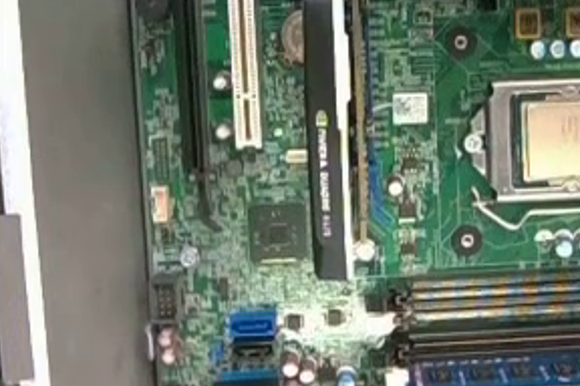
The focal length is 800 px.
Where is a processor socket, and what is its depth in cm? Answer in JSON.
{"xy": [556, 141], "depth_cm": 29.6}
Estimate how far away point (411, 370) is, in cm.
29.2
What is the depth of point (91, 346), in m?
0.244
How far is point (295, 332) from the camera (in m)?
0.304
